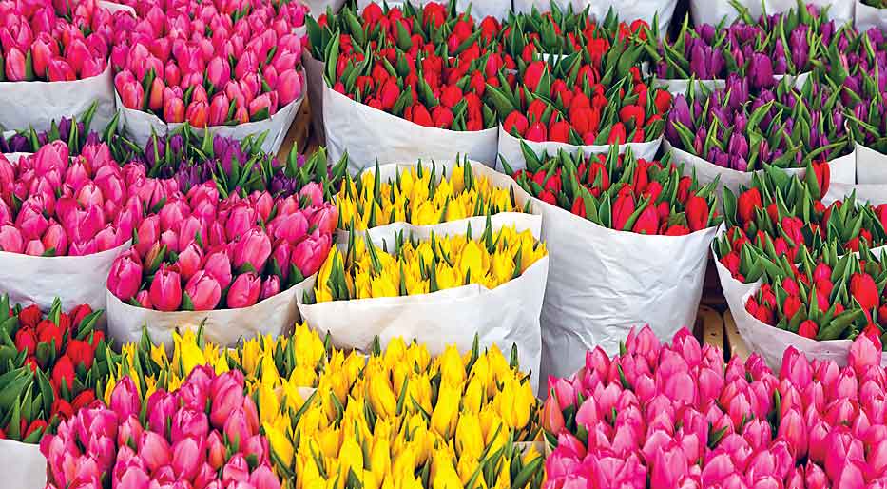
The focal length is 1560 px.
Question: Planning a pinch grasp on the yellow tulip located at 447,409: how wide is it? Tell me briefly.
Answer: Looks like 0.03 metres.

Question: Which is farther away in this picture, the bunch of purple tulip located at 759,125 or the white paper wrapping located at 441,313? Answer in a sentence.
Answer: The bunch of purple tulip, it's more distant.

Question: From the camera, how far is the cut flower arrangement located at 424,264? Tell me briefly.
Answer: Roughly 2.07 metres from the viewpoint.

